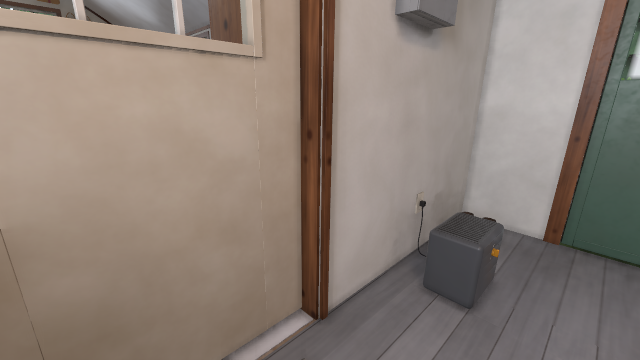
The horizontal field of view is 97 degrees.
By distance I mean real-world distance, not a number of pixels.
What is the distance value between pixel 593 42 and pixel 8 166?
7.574 feet

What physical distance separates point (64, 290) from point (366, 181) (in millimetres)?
953

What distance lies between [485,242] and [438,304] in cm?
33.4

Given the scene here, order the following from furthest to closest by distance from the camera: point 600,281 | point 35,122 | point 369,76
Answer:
point 600,281
point 369,76
point 35,122

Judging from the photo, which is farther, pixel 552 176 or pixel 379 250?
pixel 552 176

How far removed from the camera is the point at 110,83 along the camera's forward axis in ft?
1.911

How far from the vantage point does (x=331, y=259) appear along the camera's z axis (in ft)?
3.638

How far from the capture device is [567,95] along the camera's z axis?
5.190 ft

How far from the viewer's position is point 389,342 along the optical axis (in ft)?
3.365

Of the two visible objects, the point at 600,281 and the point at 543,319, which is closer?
the point at 543,319

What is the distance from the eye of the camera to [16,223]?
529 millimetres

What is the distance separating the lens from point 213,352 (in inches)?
35.60

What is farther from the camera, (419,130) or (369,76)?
(419,130)

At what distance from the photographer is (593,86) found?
1.490 m

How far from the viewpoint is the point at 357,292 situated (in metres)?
1.287

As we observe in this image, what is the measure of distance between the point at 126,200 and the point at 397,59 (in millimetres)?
1044

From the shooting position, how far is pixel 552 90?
5.327ft

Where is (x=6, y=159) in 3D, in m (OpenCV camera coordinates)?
(-0.558, -0.036, 0.504)

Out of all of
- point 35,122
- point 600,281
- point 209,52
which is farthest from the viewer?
point 600,281

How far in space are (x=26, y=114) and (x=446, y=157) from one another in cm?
175.3

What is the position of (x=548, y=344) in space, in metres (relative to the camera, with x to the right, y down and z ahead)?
(0.828, 0.596, 1.026)

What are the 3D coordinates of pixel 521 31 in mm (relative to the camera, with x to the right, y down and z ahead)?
(1191, -878, 1673)

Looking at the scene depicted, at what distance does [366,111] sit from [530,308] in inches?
42.74
